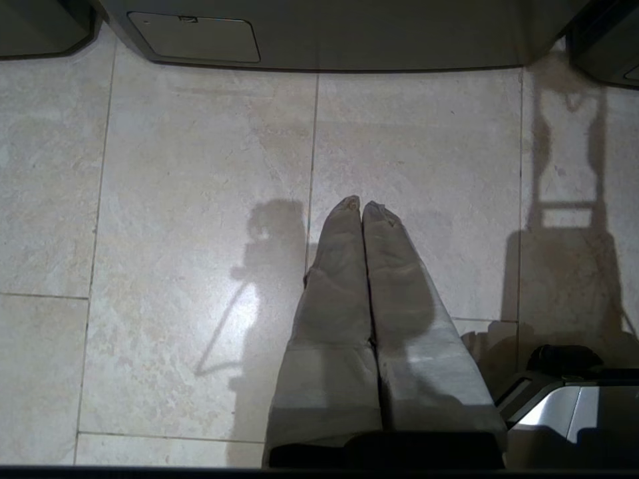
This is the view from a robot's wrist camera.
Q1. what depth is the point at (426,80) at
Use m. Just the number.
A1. 0.697

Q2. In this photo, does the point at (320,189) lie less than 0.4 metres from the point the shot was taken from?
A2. no

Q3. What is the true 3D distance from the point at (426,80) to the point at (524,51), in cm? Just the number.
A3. 14.4

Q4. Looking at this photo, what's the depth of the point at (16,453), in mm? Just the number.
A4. 658

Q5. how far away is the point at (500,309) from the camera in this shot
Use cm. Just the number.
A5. 66.4

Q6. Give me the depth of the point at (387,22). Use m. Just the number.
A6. 0.551

